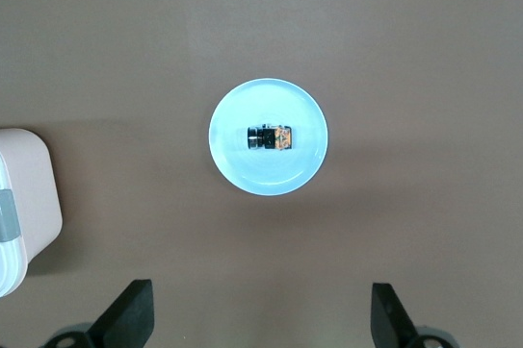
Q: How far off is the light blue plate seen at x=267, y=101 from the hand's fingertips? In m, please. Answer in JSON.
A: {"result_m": 0.448}
